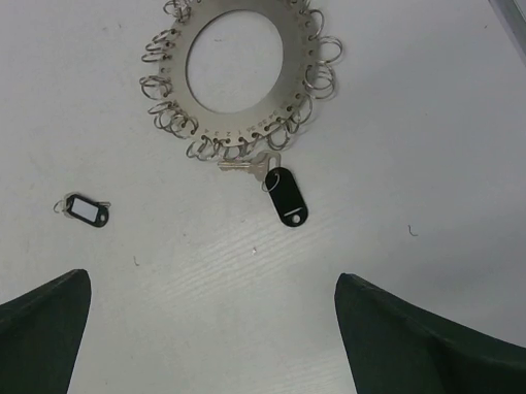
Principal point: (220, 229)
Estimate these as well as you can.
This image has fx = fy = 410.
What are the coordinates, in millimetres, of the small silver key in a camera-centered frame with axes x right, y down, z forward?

(30, -50, 326)

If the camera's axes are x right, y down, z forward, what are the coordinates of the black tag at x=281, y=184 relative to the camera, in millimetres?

(47, -35, 316)

